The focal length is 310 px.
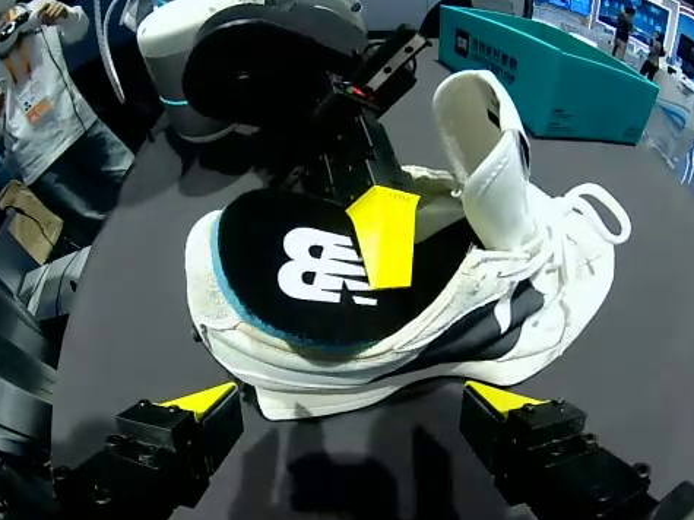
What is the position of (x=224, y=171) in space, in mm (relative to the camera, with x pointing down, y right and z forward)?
(-110, -150, 348)

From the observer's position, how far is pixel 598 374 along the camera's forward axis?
0.164m

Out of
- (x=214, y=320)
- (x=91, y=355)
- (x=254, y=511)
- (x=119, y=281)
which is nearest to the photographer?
(x=214, y=320)

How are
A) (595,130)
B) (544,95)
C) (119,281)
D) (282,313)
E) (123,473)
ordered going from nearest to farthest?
(123,473), (282,313), (119,281), (544,95), (595,130)

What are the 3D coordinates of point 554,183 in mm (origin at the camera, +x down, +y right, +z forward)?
(-93, 241, 295)

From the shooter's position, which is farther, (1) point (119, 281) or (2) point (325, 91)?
(1) point (119, 281)

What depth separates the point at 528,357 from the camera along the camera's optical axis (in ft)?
0.529

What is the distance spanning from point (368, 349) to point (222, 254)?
0.209 ft

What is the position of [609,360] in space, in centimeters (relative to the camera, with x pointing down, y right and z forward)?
(7.5, 20.8, 16.9)

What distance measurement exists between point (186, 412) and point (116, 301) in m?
0.253

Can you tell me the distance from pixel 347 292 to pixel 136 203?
369 millimetres

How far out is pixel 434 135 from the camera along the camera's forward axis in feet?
1.187

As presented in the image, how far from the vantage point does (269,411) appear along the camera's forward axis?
0.163m

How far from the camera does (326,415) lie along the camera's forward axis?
0.578ft

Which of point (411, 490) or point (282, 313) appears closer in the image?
point (282, 313)

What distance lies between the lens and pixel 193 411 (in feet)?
0.251

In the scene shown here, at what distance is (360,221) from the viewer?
0.120 m

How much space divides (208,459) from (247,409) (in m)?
0.115

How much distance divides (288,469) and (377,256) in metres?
0.143

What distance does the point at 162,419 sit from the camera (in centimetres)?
6.3

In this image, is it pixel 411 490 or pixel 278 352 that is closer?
pixel 278 352

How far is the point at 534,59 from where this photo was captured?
29.8 cm

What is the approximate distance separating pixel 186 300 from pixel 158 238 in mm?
101
